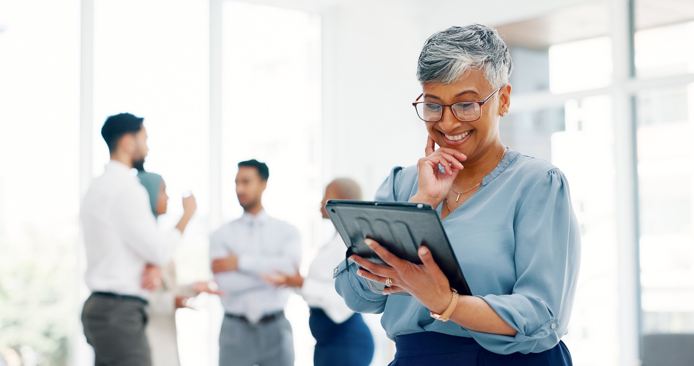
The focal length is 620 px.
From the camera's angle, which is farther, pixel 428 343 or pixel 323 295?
pixel 323 295

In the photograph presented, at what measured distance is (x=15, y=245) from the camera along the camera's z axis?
4.39 meters

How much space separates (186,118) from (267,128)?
81 centimetres

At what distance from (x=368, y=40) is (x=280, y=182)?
167 cm

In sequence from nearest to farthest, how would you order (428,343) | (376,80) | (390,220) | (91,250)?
(390,220) → (428,343) → (91,250) → (376,80)

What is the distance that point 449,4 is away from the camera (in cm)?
630

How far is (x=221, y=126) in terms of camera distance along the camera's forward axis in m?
5.41

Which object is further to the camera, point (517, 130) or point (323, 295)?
point (517, 130)

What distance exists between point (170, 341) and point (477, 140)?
108 inches

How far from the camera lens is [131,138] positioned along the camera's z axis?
10.7 feet

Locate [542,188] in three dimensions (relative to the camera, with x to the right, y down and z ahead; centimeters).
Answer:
(38, 1, 119)

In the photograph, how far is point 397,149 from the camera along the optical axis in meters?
6.28

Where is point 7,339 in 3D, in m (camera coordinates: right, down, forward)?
(-2.37, 1.09, 4.30)

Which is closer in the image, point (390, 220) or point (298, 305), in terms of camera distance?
point (390, 220)

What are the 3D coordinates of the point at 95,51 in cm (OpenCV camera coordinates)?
(-195, -102, 479)

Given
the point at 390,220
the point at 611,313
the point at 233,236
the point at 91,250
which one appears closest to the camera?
the point at 390,220

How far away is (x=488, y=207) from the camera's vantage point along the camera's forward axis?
124cm

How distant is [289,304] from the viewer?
18.8ft

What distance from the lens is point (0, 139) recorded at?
173 inches

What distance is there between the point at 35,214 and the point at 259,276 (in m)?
1.88

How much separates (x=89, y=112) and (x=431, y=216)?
432cm

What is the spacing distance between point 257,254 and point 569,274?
2.94m

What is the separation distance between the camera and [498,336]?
1.08m
